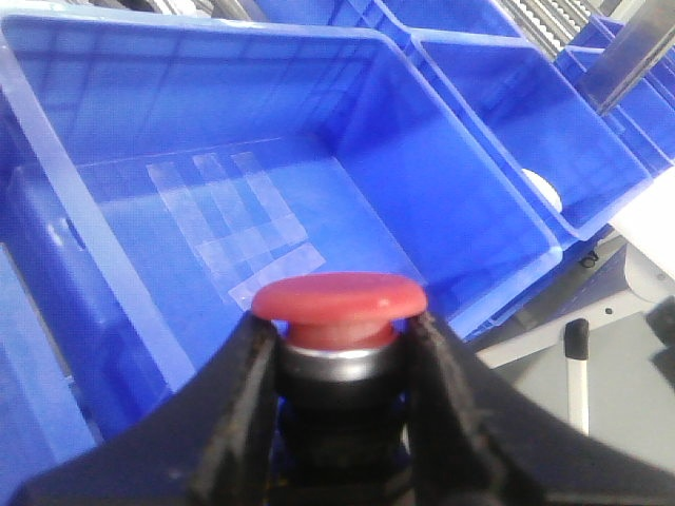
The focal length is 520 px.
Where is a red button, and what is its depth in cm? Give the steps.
Position in the image: (333, 310)
Opposite edges: (252, 310), (423, 310)
Apparent size = 423 - 252 = 171 px
True size: about 3.1 cm
Distance from the camera = focal length * true size / apparent size = 520 * 3.1 / 171 = 9.4 cm
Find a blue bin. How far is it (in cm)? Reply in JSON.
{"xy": [200, 160], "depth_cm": 55.4}
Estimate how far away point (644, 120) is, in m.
0.959
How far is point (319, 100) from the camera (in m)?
0.631
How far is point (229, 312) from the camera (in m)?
0.472
